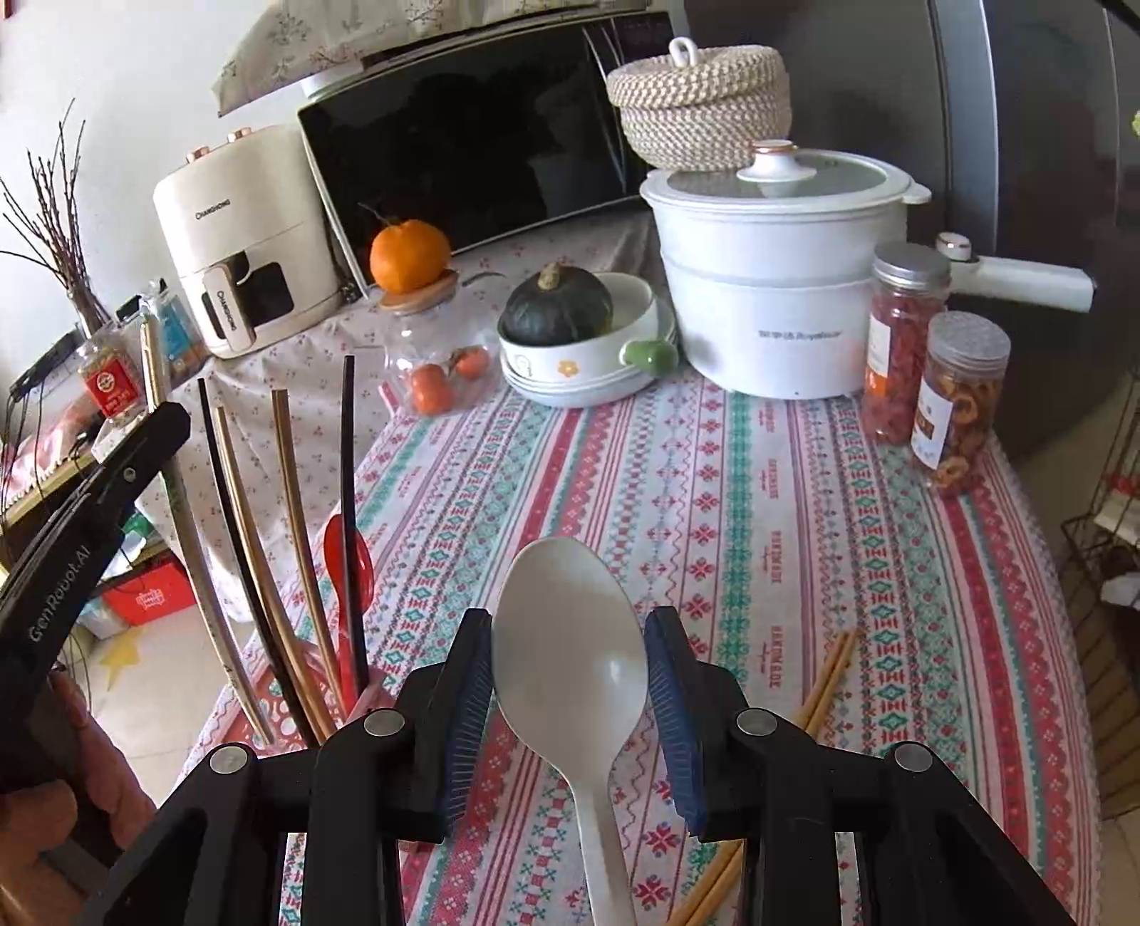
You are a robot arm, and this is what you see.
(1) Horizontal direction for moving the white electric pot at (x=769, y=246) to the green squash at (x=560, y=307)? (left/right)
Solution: left
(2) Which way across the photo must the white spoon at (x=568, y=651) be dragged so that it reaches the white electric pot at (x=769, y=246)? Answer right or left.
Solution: right
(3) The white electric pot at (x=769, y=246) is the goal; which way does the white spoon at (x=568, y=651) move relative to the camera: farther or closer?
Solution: farther
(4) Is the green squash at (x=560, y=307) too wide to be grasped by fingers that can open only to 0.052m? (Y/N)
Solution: Y
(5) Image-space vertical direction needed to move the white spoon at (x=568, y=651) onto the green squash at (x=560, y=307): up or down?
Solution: up
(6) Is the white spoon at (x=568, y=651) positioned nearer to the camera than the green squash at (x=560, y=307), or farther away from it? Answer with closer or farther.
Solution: closer
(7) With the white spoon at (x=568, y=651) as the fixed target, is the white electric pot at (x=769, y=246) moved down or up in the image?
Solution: down
